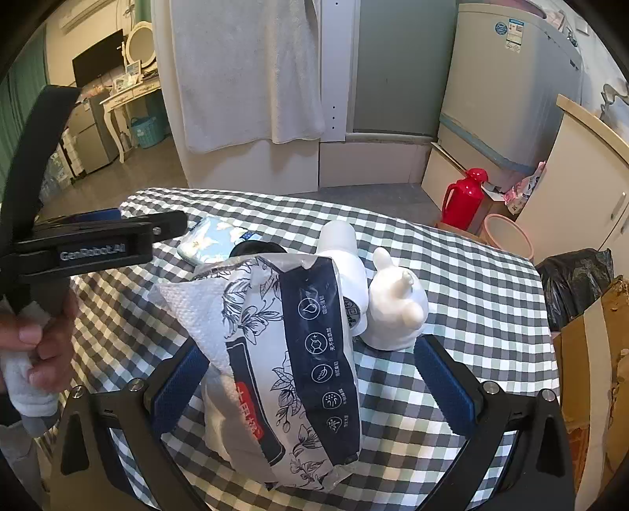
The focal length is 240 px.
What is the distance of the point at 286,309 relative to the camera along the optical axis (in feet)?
0.329

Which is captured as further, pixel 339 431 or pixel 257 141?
pixel 257 141

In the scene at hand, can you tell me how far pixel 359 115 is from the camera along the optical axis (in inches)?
36.37

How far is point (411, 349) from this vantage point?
0.163 meters

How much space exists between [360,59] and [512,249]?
954 mm

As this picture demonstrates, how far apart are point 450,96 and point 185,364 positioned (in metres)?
1.234

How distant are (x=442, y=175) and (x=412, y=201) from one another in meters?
0.209

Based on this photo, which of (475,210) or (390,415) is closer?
(390,415)

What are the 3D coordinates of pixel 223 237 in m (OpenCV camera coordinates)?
(-0.083, -0.024, 0.209)

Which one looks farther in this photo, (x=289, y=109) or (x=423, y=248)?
(x=289, y=109)

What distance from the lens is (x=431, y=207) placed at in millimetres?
1106

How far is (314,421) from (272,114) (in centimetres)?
94.9

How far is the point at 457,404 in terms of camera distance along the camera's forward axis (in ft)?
0.205

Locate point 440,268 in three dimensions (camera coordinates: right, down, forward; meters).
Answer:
(0.116, 0.004, 0.204)

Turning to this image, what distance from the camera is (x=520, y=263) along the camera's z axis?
0.682ft

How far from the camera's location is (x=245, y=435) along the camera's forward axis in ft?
0.264

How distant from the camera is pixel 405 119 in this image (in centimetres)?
94.7

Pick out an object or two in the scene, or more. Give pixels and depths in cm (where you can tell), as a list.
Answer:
- white bottle (346, 256): 15.5 cm
- white cloth (26, 379)
